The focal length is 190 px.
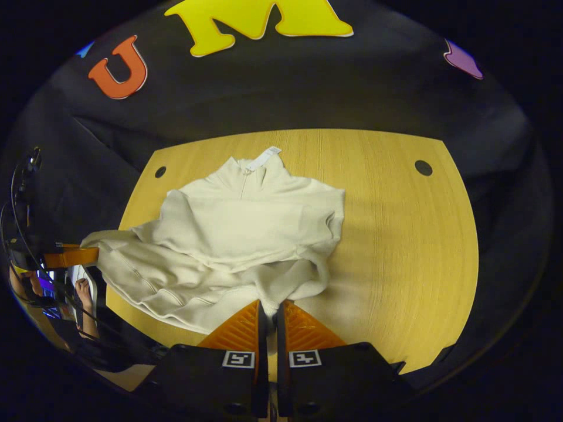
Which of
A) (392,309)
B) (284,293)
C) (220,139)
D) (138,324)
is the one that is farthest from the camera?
(220,139)

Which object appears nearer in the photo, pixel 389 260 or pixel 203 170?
pixel 389 260

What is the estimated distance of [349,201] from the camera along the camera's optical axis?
0.404 meters

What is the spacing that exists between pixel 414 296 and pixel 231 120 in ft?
2.352

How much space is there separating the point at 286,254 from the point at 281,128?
1.435 ft

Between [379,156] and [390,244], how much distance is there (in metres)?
0.269

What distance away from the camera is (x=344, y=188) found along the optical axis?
0.422 metres

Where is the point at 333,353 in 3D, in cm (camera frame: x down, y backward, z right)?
(7.3, -6.0, 2.5)

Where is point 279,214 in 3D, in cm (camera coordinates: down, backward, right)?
(0.8, -41.3, -0.4)

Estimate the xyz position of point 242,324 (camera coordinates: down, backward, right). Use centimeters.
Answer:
(7.9, -9.3, -2.3)

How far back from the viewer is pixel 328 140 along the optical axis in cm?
50.4

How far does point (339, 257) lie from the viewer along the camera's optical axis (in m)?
0.352

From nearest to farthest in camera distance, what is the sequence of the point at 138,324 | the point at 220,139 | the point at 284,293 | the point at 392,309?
the point at 284,293
the point at 392,309
the point at 138,324
the point at 220,139

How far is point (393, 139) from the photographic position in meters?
0.461

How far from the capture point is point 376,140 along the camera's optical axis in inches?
18.53

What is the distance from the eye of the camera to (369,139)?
0.477 m

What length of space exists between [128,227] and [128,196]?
0.450m

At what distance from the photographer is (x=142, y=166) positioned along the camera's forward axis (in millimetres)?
783

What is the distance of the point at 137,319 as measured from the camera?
1.170ft

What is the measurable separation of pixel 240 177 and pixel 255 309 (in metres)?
0.426

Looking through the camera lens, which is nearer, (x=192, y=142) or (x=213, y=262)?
(x=213, y=262)

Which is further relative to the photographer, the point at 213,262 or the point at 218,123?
the point at 218,123

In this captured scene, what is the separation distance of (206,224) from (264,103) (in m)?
0.402
